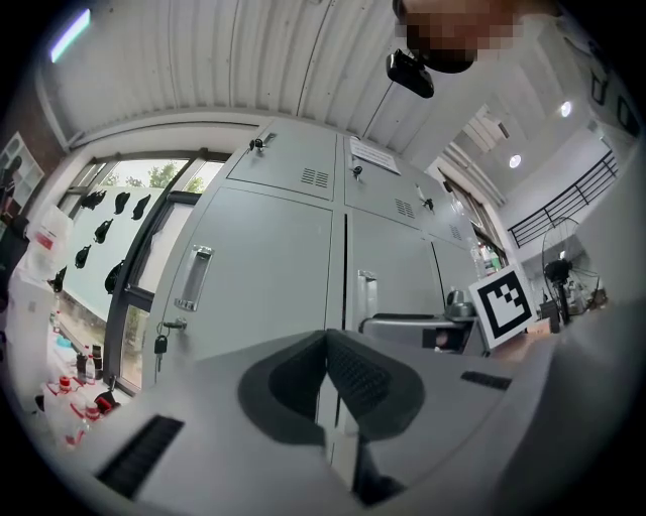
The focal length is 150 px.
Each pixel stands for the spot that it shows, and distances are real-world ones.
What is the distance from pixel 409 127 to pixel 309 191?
173.0cm

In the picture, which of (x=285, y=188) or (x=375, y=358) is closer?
(x=375, y=358)

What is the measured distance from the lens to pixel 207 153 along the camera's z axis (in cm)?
123.2

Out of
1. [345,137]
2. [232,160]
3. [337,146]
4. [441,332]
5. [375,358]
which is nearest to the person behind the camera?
[375,358]

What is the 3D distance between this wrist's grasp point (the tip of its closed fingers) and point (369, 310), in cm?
17.3

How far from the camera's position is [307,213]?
12.36 inches

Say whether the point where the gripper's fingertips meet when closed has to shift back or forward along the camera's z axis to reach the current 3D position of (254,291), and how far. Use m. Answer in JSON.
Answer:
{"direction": "forward", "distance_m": 0.115}

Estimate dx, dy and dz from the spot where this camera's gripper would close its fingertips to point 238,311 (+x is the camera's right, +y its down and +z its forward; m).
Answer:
(-0.134, 0.029, 0.096)

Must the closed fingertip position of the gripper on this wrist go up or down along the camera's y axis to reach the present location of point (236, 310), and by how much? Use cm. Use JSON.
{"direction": "down", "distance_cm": 2.8}

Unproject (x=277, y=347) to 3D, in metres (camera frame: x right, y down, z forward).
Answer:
(-0.025, 0.049, 0.074)

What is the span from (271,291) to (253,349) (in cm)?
17.0

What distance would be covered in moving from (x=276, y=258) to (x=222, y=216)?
0.138m

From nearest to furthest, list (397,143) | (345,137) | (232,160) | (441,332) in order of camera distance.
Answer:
(441,332), (232,160), (345,137), (397,143)

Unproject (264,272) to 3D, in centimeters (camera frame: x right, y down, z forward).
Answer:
(-9.5, 2.6, 24.1)

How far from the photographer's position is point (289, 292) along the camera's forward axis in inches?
9.42

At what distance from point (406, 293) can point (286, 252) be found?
0.258 meters

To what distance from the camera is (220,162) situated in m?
1.290

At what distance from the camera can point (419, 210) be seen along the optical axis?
0.458 metres

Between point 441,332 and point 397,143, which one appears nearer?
point 441,332

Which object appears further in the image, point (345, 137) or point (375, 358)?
point (345, 137)

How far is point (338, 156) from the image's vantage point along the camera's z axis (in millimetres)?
448

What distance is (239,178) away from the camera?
0.304 meters

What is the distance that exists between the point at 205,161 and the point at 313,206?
70.29 inches

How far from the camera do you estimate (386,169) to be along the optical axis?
508 mm

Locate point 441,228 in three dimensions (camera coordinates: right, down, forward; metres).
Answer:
(0.422, -0.103, 0.460)

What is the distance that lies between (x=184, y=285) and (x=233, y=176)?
25.8 cm

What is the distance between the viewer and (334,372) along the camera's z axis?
9.0 centimetres
